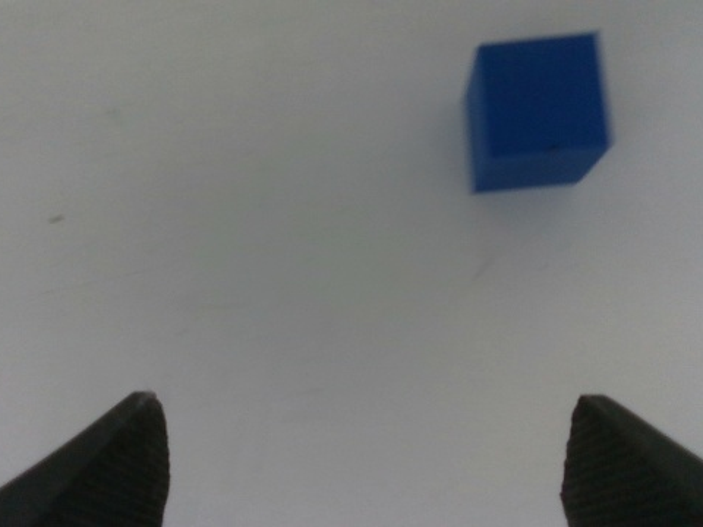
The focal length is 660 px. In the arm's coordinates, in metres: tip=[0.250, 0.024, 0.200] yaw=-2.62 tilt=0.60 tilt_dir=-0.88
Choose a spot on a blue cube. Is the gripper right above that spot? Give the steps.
Blue cube: pixel (533, 100)
Where the gripper would land: (392, 428)
Error right in the image ≈ 0.062 m
Error up in the image ≈ 0.135 m
Image right, in the arm's axes = (cos(yaw), sin(yaw)) = (cos(-2.62), sin(-2.62)) = (-0.867, -0.498)
Image up, in the arm's axes = (-sin(yaw), cos(yaw)) = (0.498, -0.867)
Move = error right × image right + error up × image up = 0.062 × (-0.867, -0.498) + 0.135 × (0.498, -0.867) = (0.013, -0.148) m
Goal = tip + move = (0.250, 0.024) + (0.013, -0.148) = (0.263, -0.124) m
Length of the move = √(0.013² + (-0.148)²) = 0.149 m
Lined up (within 0.02 m)? 0.149 ≥ 0.02, so no
